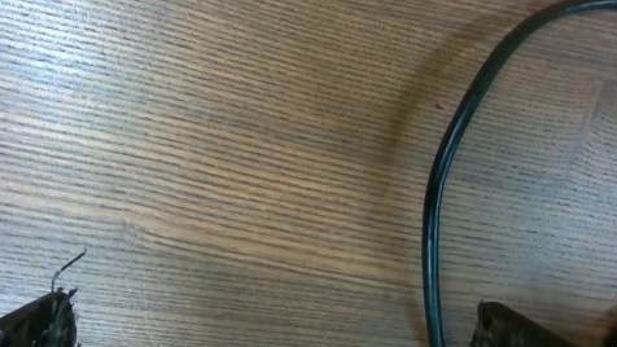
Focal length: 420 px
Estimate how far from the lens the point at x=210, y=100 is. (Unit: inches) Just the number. 5.8
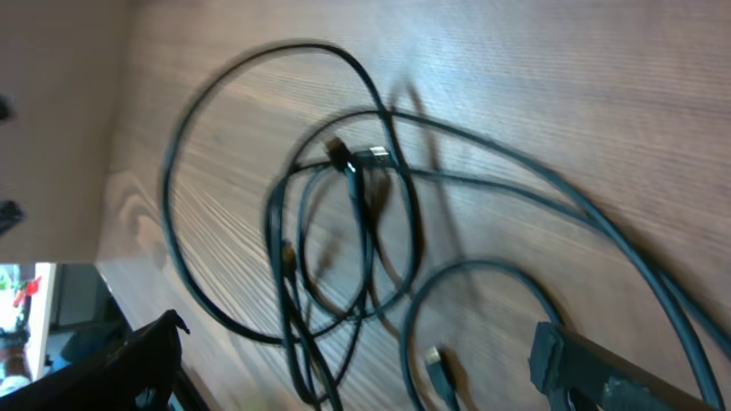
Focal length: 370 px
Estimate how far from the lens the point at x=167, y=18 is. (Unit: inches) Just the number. 22.0
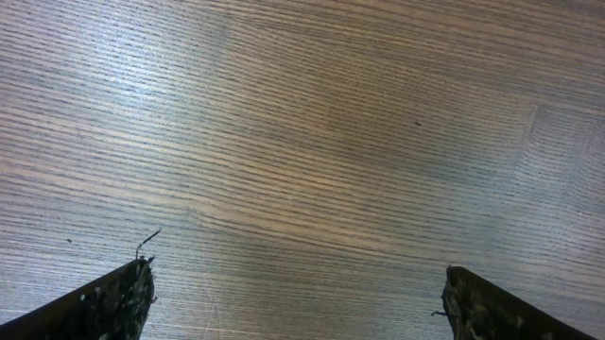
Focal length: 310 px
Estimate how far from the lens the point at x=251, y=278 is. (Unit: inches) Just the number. 6.4
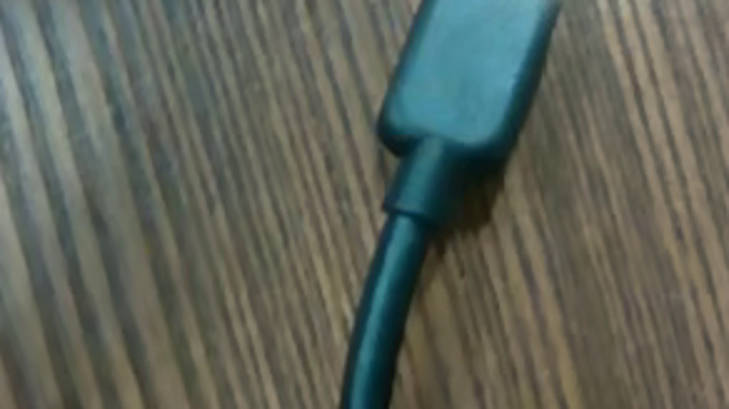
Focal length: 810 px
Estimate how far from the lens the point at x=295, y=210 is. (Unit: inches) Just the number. 4.0
